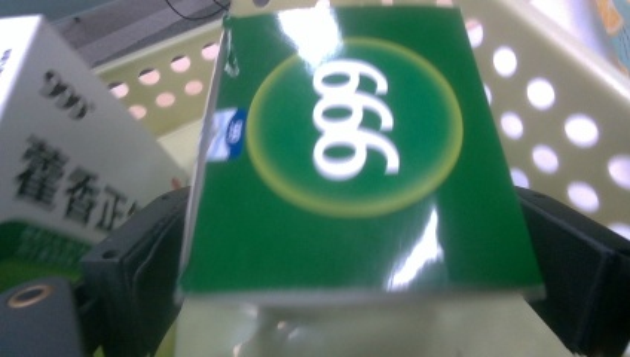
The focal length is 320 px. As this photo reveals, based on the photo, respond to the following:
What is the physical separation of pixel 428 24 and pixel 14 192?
114 mm

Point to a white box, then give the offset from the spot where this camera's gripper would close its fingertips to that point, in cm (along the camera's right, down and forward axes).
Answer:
[67,142], offset (-7.5, -1.7, -3.0)

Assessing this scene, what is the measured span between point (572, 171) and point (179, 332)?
0.516 ft

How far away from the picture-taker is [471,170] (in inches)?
2.93

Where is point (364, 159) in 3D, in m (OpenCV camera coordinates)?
(0.012, -0.004, 0.076)

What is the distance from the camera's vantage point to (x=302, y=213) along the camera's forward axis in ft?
0.236

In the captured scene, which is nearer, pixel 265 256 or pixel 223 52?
pixel 265 256

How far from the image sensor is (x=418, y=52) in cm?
9.1

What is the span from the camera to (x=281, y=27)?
0.100 meters

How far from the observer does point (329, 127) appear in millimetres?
81

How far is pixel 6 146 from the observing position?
0.068m

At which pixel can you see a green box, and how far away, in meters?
[357, 164], 0.075 meters

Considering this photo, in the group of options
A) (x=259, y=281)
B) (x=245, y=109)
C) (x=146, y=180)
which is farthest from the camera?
(x=146, y=180)

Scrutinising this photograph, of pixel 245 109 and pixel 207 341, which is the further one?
pixel 207 341

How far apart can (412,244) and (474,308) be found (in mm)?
89

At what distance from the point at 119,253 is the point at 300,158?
42 millimetres

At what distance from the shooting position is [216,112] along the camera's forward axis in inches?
3.32

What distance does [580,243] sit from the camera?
0.064 meters

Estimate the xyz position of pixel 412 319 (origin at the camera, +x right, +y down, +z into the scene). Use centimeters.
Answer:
(4.0, 5.8, 13.2)
